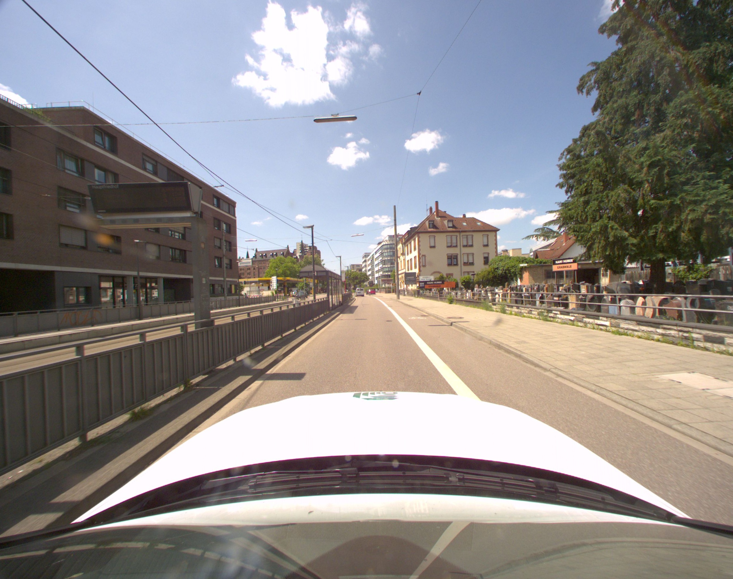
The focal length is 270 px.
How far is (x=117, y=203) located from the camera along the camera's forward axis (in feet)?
15.2

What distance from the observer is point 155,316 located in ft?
57.2

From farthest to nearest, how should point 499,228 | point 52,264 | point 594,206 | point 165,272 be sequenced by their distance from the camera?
point 499,228
point 165,272
point 52,264
point 594,206

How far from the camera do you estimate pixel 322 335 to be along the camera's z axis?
916cm

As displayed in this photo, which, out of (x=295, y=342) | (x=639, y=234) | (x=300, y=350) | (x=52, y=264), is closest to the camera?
(x=300, y=350)

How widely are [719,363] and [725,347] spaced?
0.83 m

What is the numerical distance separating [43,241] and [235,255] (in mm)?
27428

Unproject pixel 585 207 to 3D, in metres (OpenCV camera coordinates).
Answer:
(8.76, -3.24, 11.25)

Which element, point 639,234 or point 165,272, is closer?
point 639,234

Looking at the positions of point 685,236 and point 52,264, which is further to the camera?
point 52,264

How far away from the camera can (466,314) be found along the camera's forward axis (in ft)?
44.0

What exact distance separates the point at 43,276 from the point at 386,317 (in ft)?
85.7

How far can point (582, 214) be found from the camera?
11435mm

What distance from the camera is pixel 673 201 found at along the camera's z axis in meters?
8.66

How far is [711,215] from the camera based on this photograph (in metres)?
8.06

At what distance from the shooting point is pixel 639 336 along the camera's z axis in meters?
6.47

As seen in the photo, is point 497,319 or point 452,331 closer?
point 452,331

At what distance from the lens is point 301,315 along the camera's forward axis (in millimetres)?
10531

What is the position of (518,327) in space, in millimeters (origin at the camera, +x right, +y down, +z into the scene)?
(4771, 1281, 8898)

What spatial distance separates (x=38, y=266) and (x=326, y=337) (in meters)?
24.7

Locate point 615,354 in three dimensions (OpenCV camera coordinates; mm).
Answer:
(4762, 1291, 5349)

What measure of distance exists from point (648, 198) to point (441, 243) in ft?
131

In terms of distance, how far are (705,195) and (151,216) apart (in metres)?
14.3
